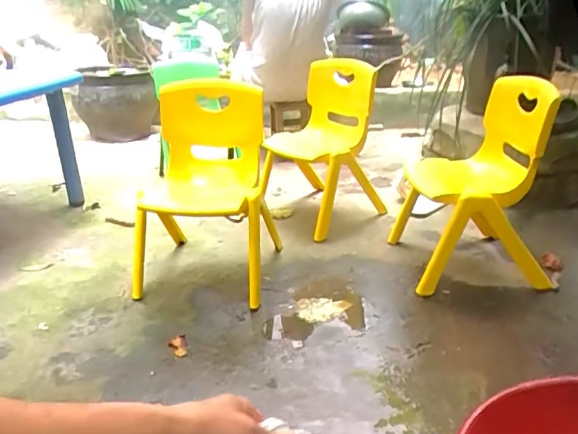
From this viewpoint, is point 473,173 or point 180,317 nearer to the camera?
point 180,317

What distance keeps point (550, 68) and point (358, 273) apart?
91.6 cm

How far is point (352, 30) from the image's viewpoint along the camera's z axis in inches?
95.04

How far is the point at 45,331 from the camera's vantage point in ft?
3.790

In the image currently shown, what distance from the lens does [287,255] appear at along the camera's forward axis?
5.024ft

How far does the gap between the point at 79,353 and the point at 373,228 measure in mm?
896

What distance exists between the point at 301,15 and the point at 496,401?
1406mm

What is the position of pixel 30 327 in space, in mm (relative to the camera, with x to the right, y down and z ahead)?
(-608, 260, 1164)

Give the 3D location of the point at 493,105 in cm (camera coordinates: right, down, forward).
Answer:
(50.6, -27.4, 122.1)

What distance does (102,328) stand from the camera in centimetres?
117.2

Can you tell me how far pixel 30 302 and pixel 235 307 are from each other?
520 millimetres

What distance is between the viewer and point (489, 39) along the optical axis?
156.3 cm

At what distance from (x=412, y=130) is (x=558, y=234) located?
0.849m

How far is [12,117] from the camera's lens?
8.286ft

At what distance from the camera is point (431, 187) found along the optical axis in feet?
4.556

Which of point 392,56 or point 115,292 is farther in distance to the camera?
point 392,56

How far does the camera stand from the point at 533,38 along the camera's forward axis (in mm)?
1508

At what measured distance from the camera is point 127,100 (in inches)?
95.39

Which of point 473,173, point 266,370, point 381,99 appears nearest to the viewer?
point 266,370

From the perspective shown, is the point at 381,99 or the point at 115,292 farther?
the point at 381,99

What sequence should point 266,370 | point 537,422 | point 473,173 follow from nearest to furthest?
point 537,422
point 266,370
point 473,173

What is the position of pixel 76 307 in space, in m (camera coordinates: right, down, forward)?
(-0.538, 0.228, 1.249)

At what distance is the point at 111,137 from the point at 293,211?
4.147 feet
